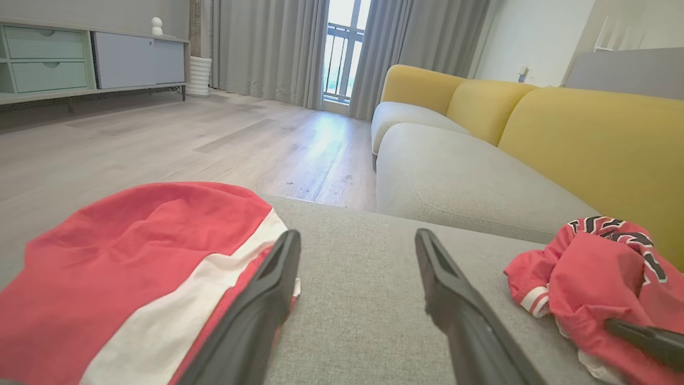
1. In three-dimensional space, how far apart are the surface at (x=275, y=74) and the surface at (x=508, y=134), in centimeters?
roughly 287.5 cm
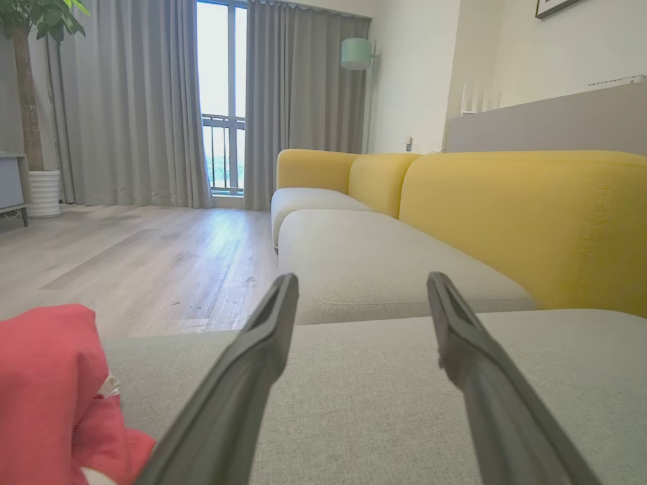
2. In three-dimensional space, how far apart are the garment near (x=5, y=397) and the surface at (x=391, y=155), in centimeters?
roughly 200.1 cm
